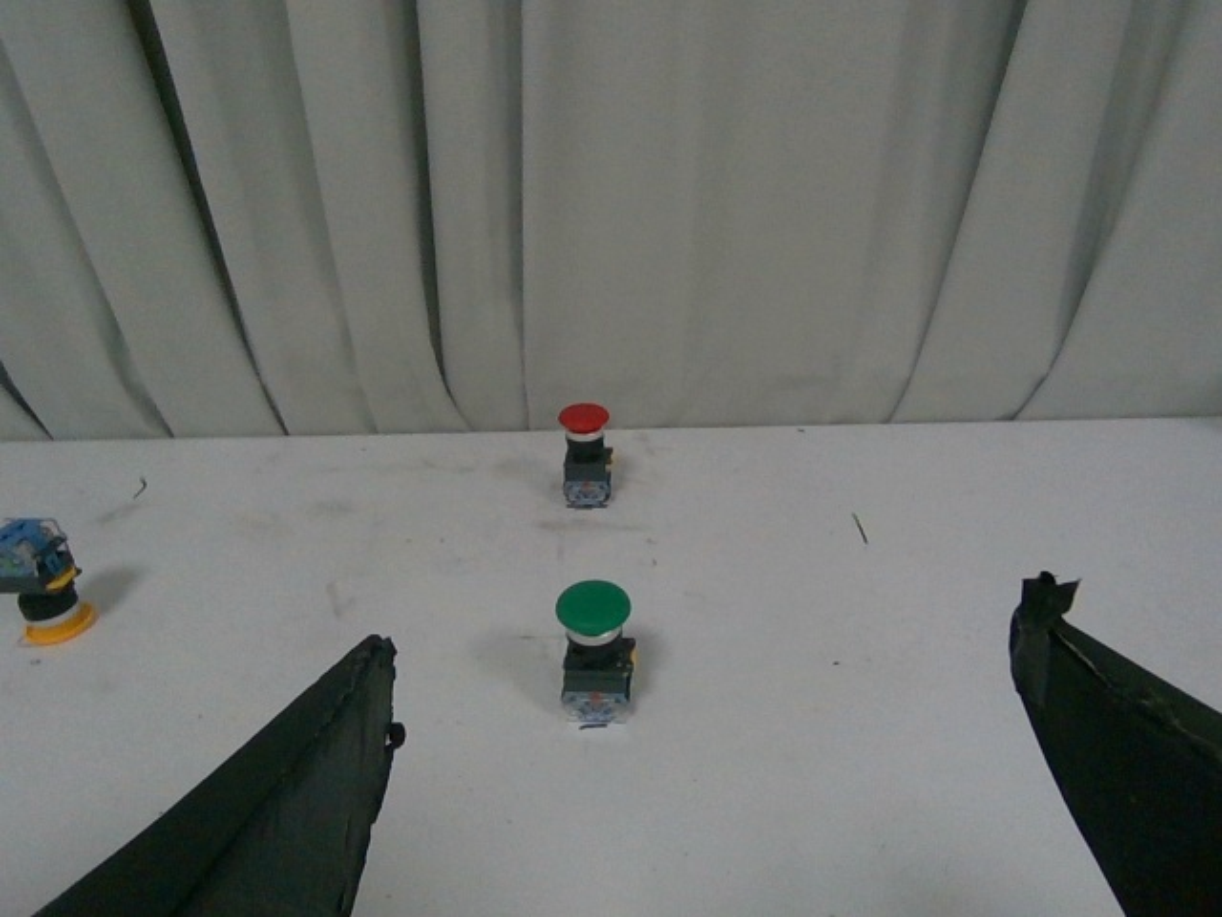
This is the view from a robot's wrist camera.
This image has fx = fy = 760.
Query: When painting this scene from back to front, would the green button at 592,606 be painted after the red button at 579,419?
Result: yes
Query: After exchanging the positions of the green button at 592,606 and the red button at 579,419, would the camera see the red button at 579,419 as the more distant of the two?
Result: no
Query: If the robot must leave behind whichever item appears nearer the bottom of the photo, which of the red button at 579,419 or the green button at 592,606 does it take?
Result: the red button
